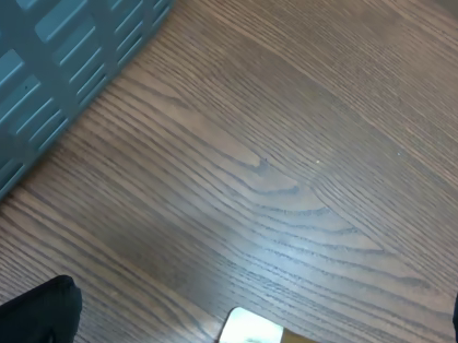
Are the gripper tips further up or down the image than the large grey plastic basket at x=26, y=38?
down
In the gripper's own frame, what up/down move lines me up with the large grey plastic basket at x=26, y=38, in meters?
up: 0.059 m
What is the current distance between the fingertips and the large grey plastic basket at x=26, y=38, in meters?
0.123 m
